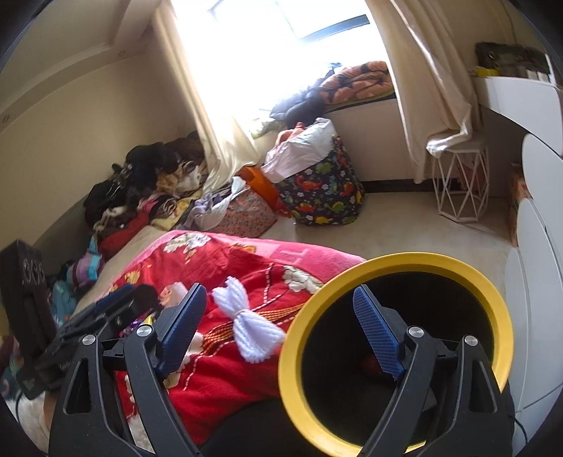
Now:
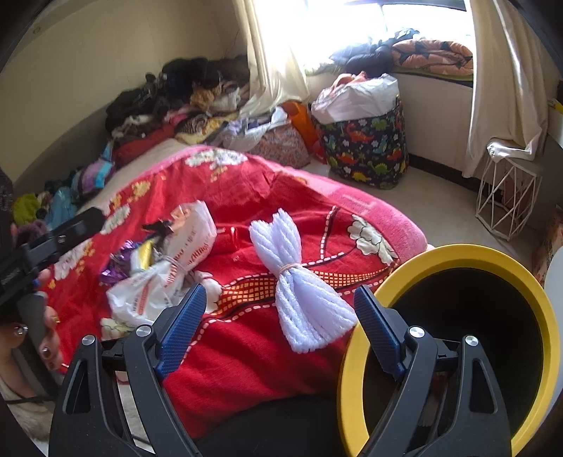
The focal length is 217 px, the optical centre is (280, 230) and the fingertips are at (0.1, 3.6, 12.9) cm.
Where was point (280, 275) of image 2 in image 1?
[235, 319]
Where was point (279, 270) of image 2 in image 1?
[234, 316]
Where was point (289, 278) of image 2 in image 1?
[240, 319]
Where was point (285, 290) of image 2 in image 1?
[238, 326]
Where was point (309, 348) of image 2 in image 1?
[259, 359]
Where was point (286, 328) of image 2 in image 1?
[242, 350]
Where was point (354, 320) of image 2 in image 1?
[281, 335]
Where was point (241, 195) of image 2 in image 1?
[208, 270]
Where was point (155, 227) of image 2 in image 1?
[151, 305]
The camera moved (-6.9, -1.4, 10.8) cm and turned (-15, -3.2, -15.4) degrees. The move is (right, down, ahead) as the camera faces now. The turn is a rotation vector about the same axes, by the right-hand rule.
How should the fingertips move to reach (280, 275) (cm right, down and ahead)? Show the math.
In image 1: (235, 319)
Lens distortion: too large to triangulate
Depth by eye ≈ 20.1 cm
Right of the camera = (x − centre x) × depth ÷ focal length = (280 − 280) × 20.1 ÷ 217 = 0.0 cm
Down from the camera = (y − centre y) × depth ÷ focal length = (275 − 230) × 20.1 ÷ 217 = 4.2 cm
Offset = (right, down, depth) − fingertips = (0.0, 4.2, 20.1) − (0.1, 3.6, 12.9) = (-0.1, 0.6, 7.2) cm
Would closing now pinch that exact spot? no
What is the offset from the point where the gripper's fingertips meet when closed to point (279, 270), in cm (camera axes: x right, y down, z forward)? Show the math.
In image 1: (234, 316)
Lens distortion: too large to triangulate
Depth by eye ≈ 20.8 cm
Right of the camera = (x − centre x) × depth ÷ focal length = (279 − 280) × 20.8 ÷ 217 = -0.1 cm
Down from the camera = (y − centre y) × depth ÷ focal length = (270 − 230) × 20.8 ÷ 217 = 3.8 cm
Offset = (right, down, depth) − fingertips = (-0.1, 3.8, 20.8) − (0.1, 3.6, 12.9) = (-0.2, 0.2, 7.9) cm
Would closing now pinch that exact spot? no
